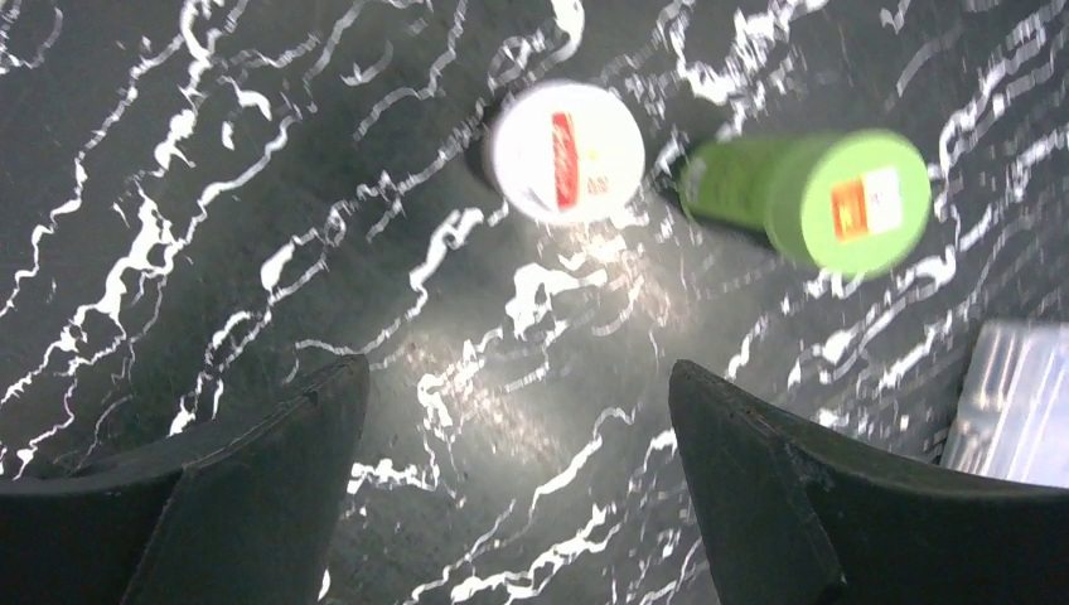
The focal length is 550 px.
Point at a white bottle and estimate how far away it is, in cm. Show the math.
Location: (565, 151)
Opposite edges: (564, 81), (564, 223)
Size in pixels = 223 - 81 = 142 px
Physical size ≈ 4.3 cm
Distance from the camera = focal length × physical size / size in pixels = 550 × 4.3 / 142 = 16.7 cm
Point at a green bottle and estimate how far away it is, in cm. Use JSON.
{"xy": [820, 195], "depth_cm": 18.4}
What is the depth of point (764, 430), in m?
0.10
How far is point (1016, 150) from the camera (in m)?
0.31
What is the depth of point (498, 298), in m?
0.29
